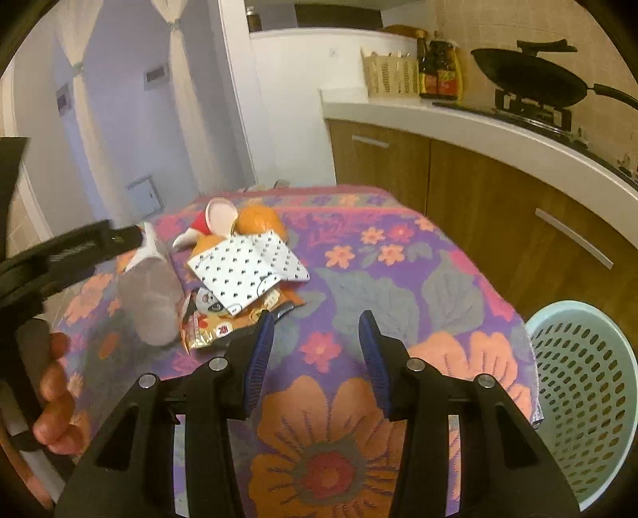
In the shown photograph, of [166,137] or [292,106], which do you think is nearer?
[292,106]

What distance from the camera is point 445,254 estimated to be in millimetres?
209

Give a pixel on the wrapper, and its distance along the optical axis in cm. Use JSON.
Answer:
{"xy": [211, 326], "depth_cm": 15.7}

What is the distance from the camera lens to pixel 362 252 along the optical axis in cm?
23.3

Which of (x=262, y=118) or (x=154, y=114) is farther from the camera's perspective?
(x=154, y=114)

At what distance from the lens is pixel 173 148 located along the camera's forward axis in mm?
1598

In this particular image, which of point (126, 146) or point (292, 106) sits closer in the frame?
point (292, 106)

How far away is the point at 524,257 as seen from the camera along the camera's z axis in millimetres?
282

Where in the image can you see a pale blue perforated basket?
(582, 398)

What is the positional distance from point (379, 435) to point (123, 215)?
44.74 inches

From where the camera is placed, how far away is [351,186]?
350mm

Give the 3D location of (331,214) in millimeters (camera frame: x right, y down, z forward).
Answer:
(16, -54, 298)

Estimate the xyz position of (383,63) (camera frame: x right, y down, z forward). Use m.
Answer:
(0.194, -0.579, 0.540)

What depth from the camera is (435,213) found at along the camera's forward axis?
0.45 meters

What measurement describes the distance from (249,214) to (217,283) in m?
0.11

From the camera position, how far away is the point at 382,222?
0.873ft

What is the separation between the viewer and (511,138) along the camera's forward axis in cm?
21.9

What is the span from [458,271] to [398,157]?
0.37m

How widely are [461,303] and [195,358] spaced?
0.21 meters

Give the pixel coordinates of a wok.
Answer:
(530, 80)
